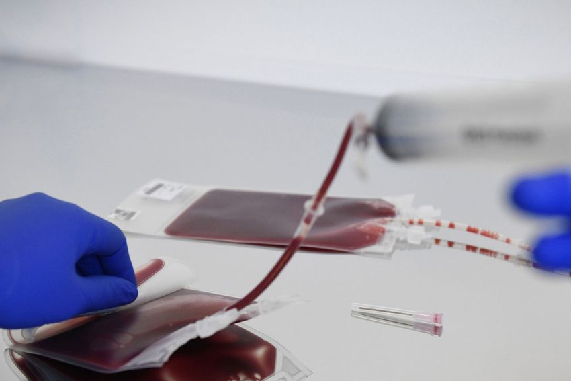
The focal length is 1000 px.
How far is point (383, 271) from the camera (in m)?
0.61
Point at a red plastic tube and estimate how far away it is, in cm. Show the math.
Location: (302, 226)
Opposite edges: (242, 309), (352, 121)
Size in the image = √((352 − 242)² + (309 − 121)²) = 218 px
True size ≈ 11.3 cm
Distance = focal length × true size / size in the image = 1000 × 11.3 / 218 = 51.8 cm
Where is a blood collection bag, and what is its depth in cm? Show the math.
Location: (269, 218)
Opposite edges: (116, 209), (433, 215)
Size in the image = √((433 − 116)² + (215 − 209)²) = 317 px
True size ≈ 21.4 cm
Distance = focal length × true size / size in the image = 1000 × 21.4 / 317 = 67.5 cm
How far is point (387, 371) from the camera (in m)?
0.53
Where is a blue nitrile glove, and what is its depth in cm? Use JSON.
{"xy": [27, 266], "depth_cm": 51.0}
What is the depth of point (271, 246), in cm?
63.6
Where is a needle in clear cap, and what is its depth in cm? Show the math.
Location: (401, 318)
Opposite edges: (353, 309), (441, 325)
Size in the image = √((441 − 353)² + (325 − 309)²) = 89 px
True size ≈ 5.1 cm
Distance = focal length × true size / size in the image = 1000 × 5.1 / 89 = 57.3 cm
